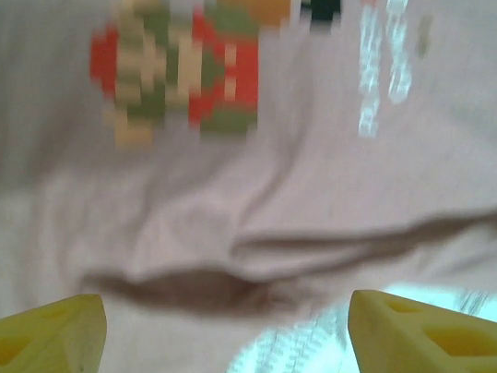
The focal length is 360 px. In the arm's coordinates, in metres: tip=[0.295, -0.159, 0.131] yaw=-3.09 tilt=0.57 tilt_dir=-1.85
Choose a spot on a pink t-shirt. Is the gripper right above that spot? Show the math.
Pink t-shirt: pixel (198, 268)
Going straight down, the gripper lands at: (184, 251)
Offset right in the picture ≈ 0.009 m
Offset up in the picture ≈ -0.009 m
Picture right, in the arm's axes = (cos(yaw), sin(yaw)) = (cos(-3.09), sin(-3.09)) = (-0.999, -0.052)
Picture up, in the arm's axes = (-sin(yaw), cos(yaw)) = (0.052, -0.999)
Move = offset right × picture right + offset up × picture up = 0.009 × (-0.999, -0.052) + (-0.009) × (0.052, -0.999) = (-0.009, 0.009) m
Target = tip + move = (0.295, -0.159) + (-0.009, 0.009) = (0.286, -0.150) m
Length of the move = √((-0.009)² + 0.009²) = 0.013 m
Lined up (within 0.02 m)? 0.013 < 0.02, so yes
